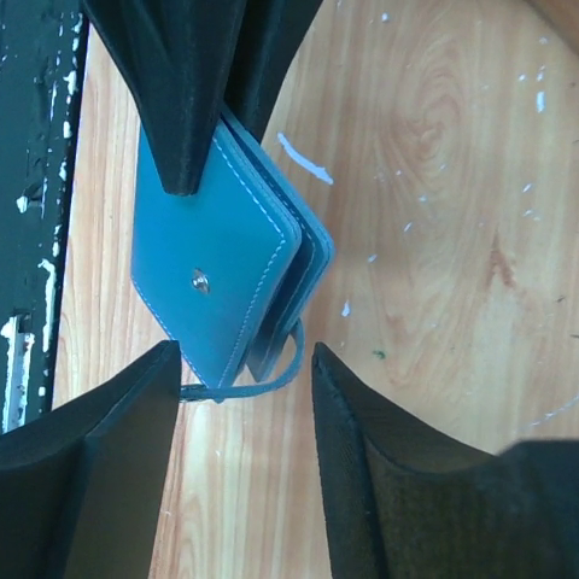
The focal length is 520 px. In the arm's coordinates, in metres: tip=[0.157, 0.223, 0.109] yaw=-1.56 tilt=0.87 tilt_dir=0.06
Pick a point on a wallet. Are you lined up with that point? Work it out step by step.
Wallet: at (233, 246)
Spot straight below the gripper: (241, 354)
Offset right in the image ≈ -0.001 m
Offset up in the image ≈ 0.029 m
Image right, in the arm's axes = (cos(yaw), sin(yaw)) = (cos(-1.56), sin(-1.56)) = (0.011, -1.000)
Image up, in the arm's axes = (-sin(yaw), cos(yaw)) = (1.000, 0.011)
Move = offset right * image right + offset up * image up = -0.001 * (0.011, -1.000) + 0.029 * (1.000, 0.011) = (0.029, 0.001) m
New position = tip + move = (0.157, 0.223) + (0.029, 0.001) = (0.186, 0.224) m
Length of the move = sqrt(0.029^2 + 0.001^2) = 0.029 m
Lined up (within 0.02 m)? 0.029 >= 0.02, so no
